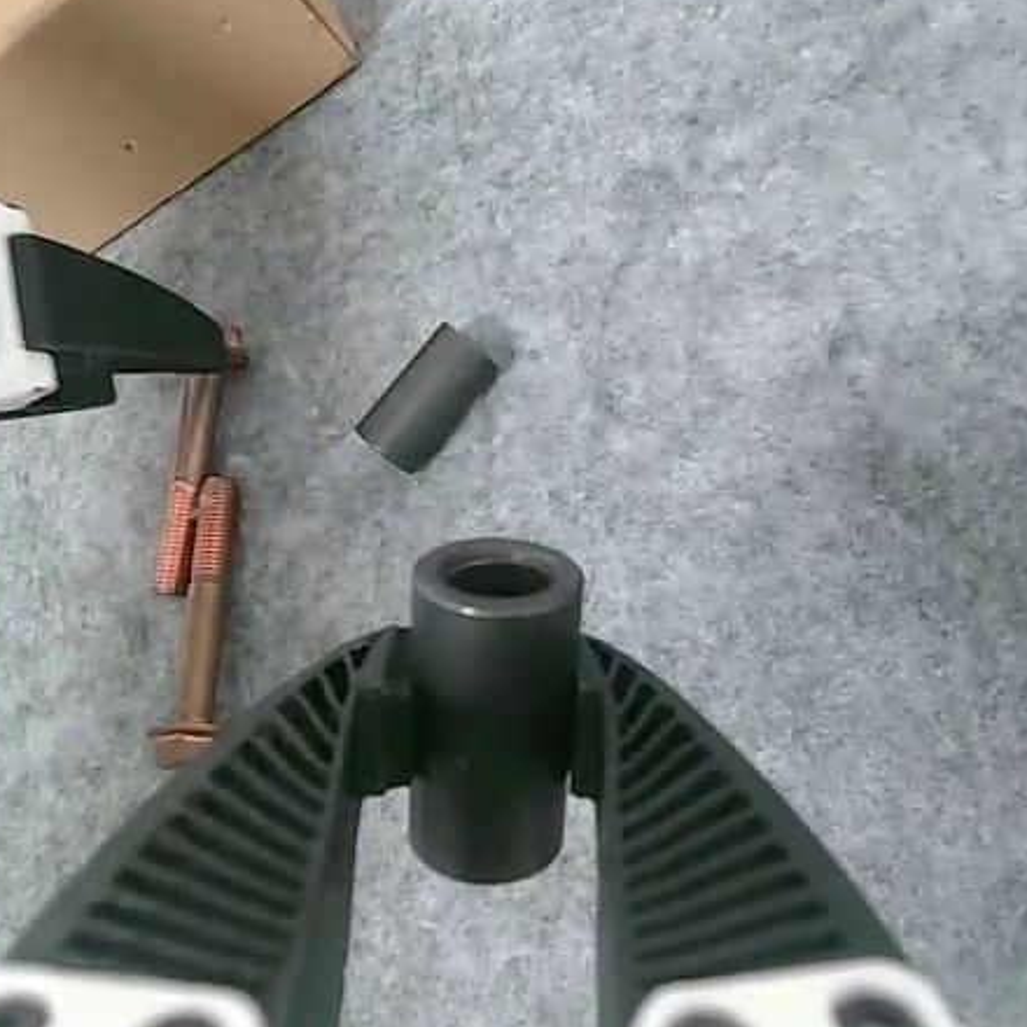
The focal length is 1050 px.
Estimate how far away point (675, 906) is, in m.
0.088
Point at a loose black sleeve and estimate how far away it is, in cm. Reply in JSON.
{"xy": [425, 397], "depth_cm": 24.8}
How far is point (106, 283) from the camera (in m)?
0.237
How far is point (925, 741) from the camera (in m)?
0.198
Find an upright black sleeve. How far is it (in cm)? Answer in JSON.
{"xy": [495, 736], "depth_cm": 11.6}
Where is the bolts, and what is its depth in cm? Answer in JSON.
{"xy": [199, 542], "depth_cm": 26.8}
